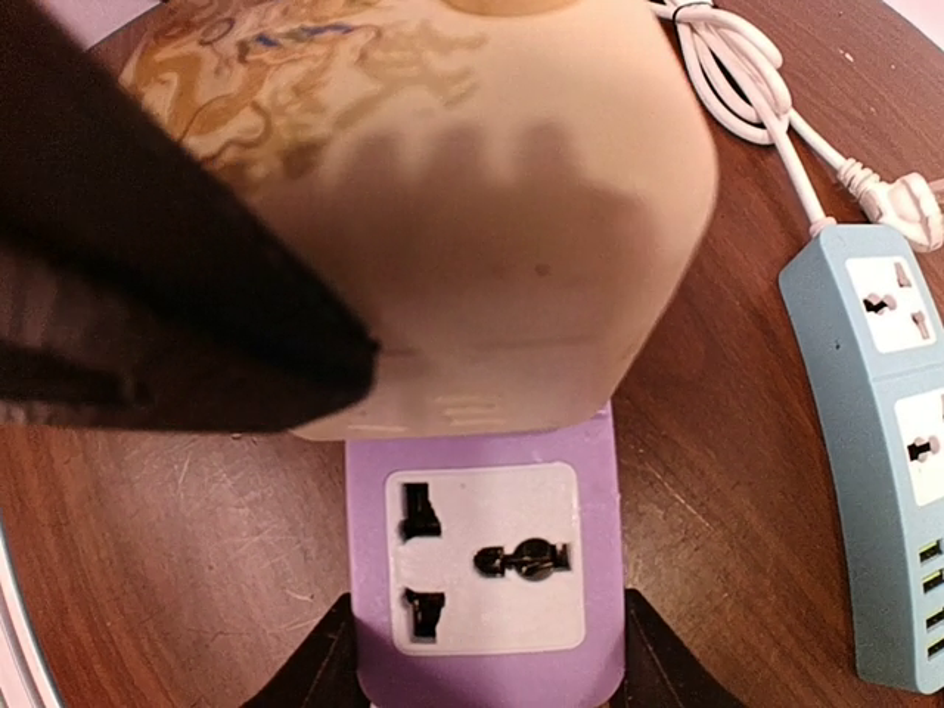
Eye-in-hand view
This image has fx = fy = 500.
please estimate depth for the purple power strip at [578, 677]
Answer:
Roughly 2.9 in from the viewpoint.
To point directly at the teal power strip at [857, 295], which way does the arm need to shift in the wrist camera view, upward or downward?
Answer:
Up, in the image.
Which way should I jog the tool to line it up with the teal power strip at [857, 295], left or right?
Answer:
I'm going with right.
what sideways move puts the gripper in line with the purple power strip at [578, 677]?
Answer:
0.6 in right to line up with the purple power strip at [578, 677].
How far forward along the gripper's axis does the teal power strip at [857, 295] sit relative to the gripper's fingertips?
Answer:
About 2.5 in, forward only.
